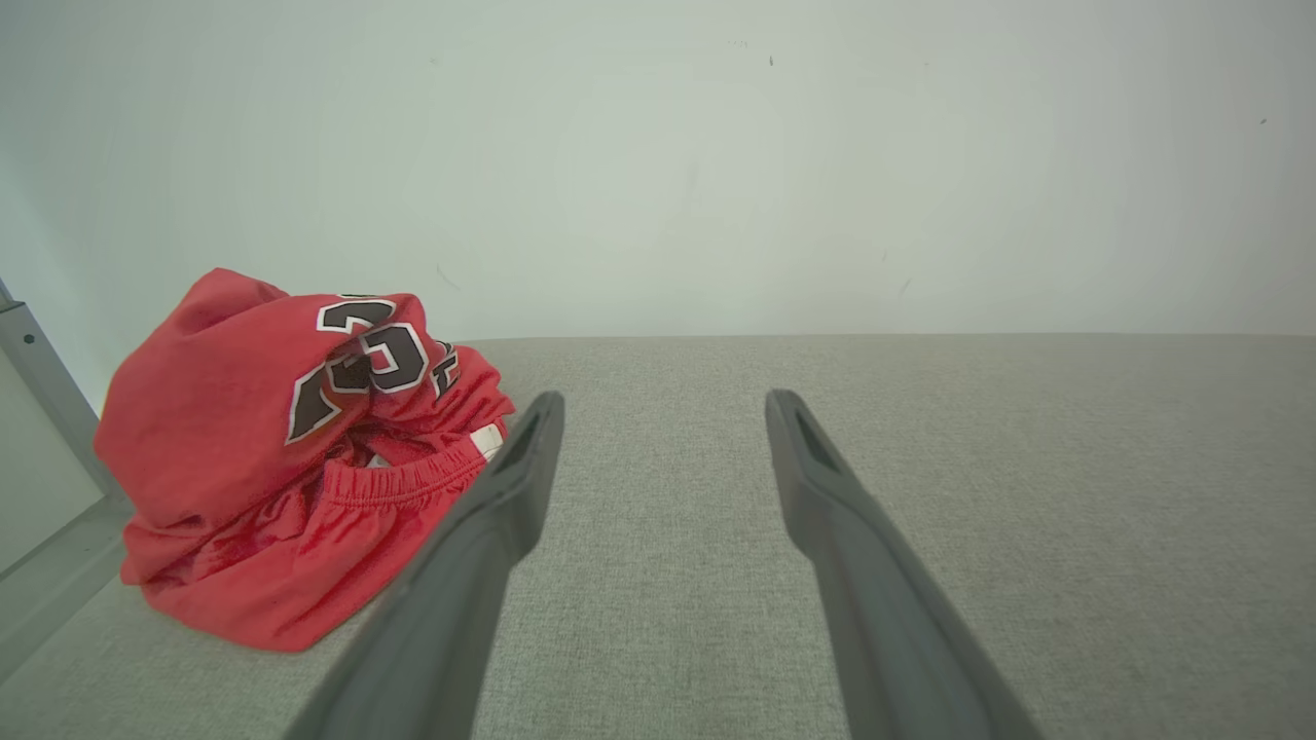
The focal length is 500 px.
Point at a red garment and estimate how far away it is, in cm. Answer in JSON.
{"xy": [281, 386], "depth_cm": 21.9}
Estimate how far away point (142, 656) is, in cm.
21.5
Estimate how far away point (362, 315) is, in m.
0.247
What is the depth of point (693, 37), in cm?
50.5
